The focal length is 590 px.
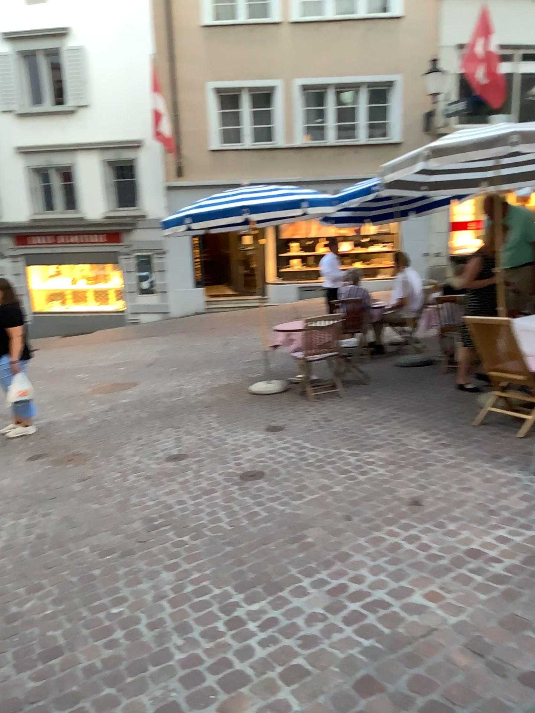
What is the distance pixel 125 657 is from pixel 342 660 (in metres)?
0.85

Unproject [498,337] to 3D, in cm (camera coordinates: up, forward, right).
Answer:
(9, 457, 179)

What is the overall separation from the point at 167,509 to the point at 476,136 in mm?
3358

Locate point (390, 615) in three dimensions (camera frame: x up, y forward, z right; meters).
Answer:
(-1.07, 2.38, 0.50)

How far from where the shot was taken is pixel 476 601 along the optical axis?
240cm

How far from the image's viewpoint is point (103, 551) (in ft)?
10.7

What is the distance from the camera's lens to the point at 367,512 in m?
3.38

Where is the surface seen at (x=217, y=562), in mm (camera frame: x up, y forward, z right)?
(-1081, 3002, -247)

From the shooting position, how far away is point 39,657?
94.3 inches

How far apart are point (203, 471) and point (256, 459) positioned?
411 mm

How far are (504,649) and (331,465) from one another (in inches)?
84.9

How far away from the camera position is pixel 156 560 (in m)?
3.10

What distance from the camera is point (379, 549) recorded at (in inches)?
116

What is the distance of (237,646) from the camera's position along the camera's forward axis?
232 centimetres

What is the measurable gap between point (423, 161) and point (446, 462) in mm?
2270

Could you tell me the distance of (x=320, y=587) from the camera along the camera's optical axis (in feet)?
8.71

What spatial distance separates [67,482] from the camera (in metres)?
4.49
